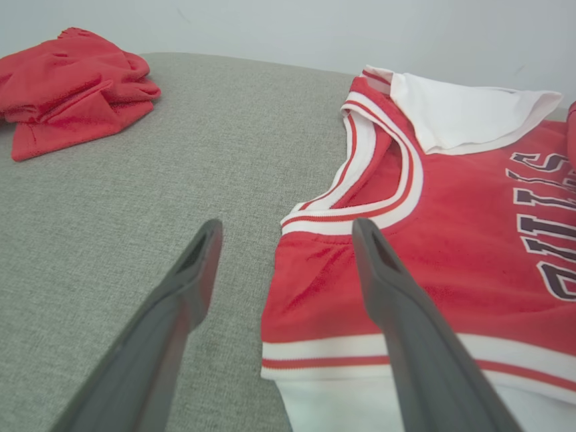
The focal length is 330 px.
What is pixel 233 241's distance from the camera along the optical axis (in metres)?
0.195

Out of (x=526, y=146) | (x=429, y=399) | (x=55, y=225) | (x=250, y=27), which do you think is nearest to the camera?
(x=429, y=399)

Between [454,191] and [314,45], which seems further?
[314,45]

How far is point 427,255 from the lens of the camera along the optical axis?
18.6cm

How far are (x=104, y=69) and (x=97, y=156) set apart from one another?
86 mm

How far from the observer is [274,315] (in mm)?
160

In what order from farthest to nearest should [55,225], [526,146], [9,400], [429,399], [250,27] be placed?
[250,27] → [526,146] → [55,225] → [9,400] → [429,399]

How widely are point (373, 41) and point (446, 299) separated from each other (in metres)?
0.530

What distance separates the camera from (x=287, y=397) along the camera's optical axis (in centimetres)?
14.4

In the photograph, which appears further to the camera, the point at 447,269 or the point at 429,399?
the point at 447,269

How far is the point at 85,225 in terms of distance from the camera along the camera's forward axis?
19.9 centimetres

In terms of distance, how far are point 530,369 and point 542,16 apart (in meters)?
0.593

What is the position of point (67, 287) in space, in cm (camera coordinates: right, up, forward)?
(-12.0, -3.9, 17.1)

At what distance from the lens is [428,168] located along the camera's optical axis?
0.237 meters

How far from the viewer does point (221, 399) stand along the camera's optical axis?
143 millimetres

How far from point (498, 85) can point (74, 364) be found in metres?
0.697

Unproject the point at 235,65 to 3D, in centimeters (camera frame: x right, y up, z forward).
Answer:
(-6.7, 19.2, 41.1)

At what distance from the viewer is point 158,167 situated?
0.237 meters

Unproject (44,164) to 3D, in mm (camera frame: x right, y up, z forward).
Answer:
(-186, 39, 240)

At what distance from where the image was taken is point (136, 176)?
9.06 inches

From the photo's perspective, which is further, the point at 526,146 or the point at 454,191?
the point at 526,146

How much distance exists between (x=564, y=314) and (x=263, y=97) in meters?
0.293

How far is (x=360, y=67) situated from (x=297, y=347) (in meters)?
0.559
